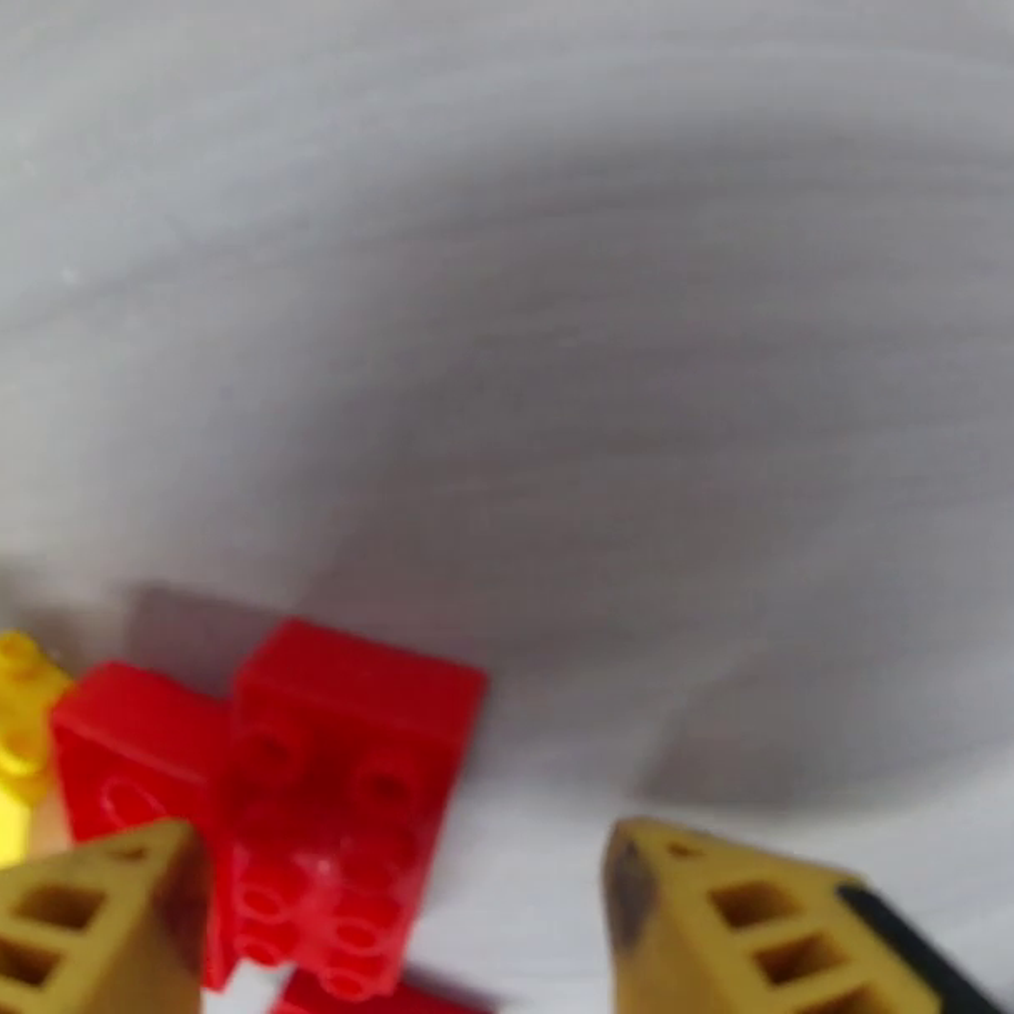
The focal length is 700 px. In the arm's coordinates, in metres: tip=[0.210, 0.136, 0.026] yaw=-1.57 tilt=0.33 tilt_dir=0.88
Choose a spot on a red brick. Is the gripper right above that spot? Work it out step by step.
Red brick: at (346, 752)
Going straight down, the gripper lands at: (428, 861)
Error right in the picture ≈ -0.010 m
Error up in the picture ≈ 0.020 m
Picture right, in the arm's axes = (cos(yaw), sin(yaw)) = (cos(-1.57), sin(-1.57)) = (0.001, -1.000)
Picture up, in the arm's axes = (-sin(yaw), cos(yaw)) = (1.000, 0.001)
Move = error right × picture right + error up × picture up = -0.010 × (0.001, -1.000) + 0.020 × (1.000, 0.001) = (0.020, 0.010) m
Target = tip + move = (0.210, 0.136) + (0.020, 0.010) = (0.230, 0.146) m
Distance to move = √(0.020² + 0.010²) = 0.022 m
Lined up (within 0.02 m)? 0.022 ≥ 0.02, so no
